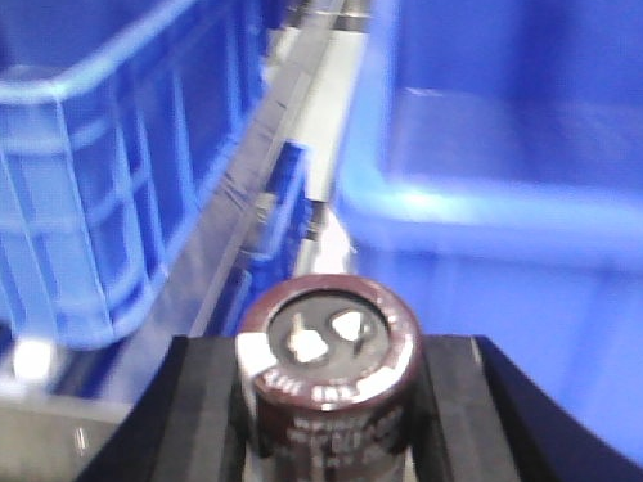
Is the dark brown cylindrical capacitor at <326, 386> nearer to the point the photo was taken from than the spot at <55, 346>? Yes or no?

Yes.

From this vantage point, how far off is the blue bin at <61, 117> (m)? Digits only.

0.30

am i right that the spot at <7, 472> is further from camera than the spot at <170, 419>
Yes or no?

Yes.

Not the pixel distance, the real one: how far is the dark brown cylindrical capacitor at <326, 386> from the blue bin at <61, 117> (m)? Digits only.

0.25

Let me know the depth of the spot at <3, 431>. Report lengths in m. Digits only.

0.38

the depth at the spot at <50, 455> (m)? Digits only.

0.39

